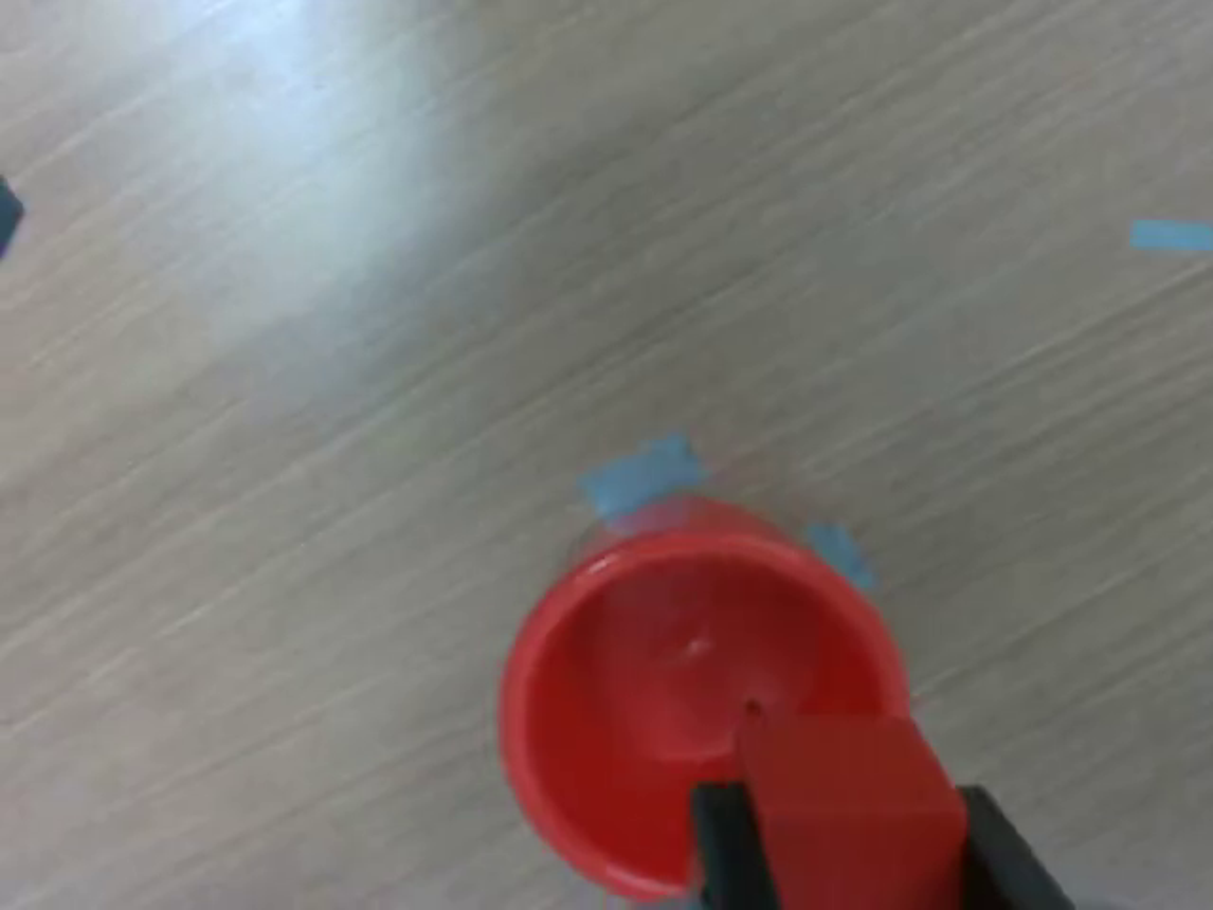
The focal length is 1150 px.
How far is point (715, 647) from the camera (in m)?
0.338
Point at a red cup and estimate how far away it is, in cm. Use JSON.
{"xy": [696, 617], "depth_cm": 33.6}
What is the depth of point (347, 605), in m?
0.343
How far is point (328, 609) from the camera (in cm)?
34.4
